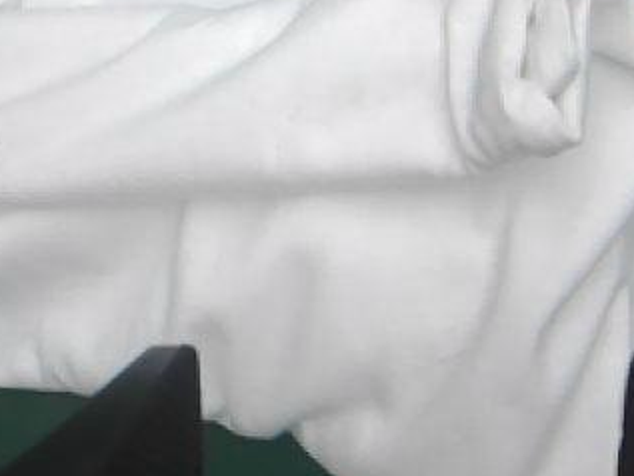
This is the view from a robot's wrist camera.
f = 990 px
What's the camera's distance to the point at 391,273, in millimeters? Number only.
230
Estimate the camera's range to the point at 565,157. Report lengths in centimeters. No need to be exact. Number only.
21
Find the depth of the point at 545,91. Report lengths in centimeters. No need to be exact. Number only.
18
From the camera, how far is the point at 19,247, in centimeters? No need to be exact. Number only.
31
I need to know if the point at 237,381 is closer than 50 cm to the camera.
yes
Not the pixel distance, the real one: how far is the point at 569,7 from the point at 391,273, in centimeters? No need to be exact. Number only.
8
